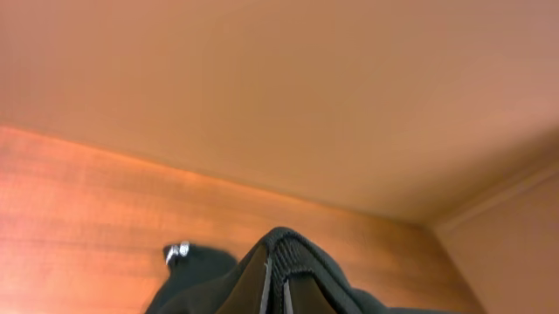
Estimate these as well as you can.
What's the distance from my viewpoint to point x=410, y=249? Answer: 893 mm.
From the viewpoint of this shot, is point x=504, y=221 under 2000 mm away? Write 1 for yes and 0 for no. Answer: 1
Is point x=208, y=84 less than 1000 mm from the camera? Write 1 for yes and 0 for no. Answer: 1
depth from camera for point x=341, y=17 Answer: 477 mm.
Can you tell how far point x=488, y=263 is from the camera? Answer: 871 mm.
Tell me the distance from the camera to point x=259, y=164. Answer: 712 mm.
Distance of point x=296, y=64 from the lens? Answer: 535 mm.
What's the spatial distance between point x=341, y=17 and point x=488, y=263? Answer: 881 mm.
